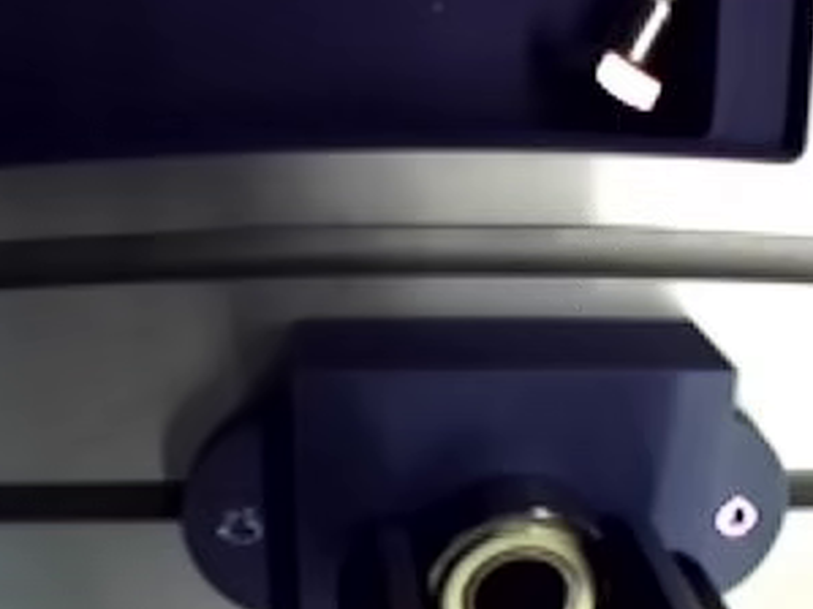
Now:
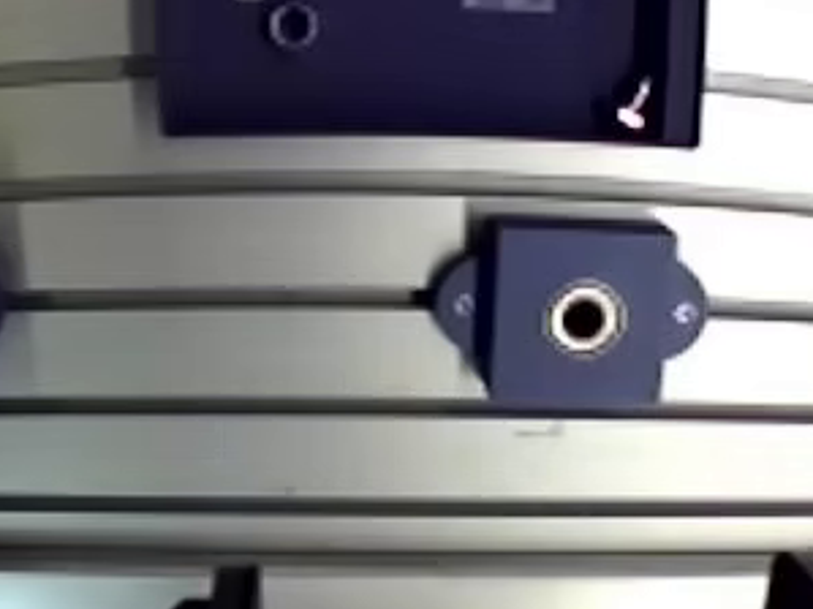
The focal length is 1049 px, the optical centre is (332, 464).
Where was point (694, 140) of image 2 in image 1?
[791, 138]
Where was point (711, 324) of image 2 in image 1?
[789, 525]
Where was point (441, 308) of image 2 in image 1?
[197, 525]
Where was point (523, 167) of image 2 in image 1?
[367, 207]
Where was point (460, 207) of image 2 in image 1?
[221, 308]
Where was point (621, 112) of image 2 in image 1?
[603, 69]
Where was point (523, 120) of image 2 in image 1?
[356, 97]
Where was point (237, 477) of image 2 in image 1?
out of view
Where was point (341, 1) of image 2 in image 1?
out of view
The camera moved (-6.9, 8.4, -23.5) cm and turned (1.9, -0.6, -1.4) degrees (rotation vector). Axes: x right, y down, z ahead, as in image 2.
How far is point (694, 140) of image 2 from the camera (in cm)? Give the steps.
Match in image 1: (791, 138)
Lens distortion: too large to triangulate
Depth by eye ≈ 37.6 cm
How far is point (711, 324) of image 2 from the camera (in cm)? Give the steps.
Match in image 1: (789, 525)
Lens distortion: too large to triangulate
Depth by eye ≈ 44.1 cm
